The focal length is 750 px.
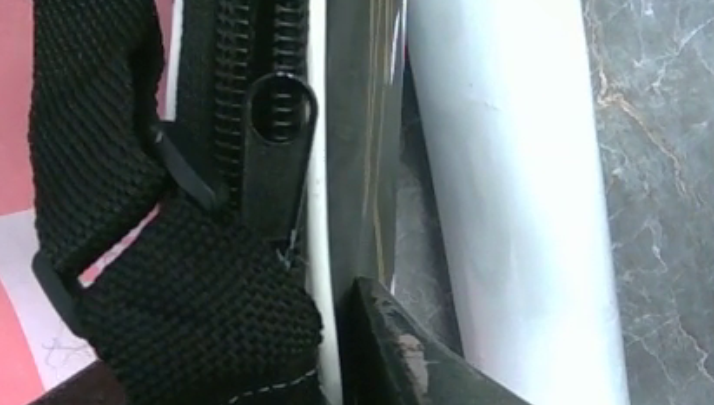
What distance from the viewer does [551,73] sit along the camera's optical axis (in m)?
0.278

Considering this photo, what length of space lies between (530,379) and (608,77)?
0.134 m

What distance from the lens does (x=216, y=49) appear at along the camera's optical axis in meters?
0.093

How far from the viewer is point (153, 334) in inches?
3.43

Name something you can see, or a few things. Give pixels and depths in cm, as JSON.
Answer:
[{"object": "strap", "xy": [185, 303], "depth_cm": 8.8}]

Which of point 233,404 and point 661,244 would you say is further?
point 661,244

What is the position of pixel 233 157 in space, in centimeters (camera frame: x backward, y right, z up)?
(-9.2, -1.5, 0.6)

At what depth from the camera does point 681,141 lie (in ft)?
1.138

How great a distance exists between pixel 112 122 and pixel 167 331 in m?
0.027

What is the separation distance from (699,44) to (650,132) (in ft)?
0.138

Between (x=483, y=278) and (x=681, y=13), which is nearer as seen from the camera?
(x=483, y=278)

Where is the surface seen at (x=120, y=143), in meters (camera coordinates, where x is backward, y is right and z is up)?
(-0.091, -0.029, 0.007)

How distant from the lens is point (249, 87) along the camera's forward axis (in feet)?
0.300

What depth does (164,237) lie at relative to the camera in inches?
3.45

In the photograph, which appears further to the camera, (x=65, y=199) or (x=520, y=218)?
(x=520, y=218)

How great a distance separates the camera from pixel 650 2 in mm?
329

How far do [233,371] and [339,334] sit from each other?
32mm

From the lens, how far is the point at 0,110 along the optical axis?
276mm
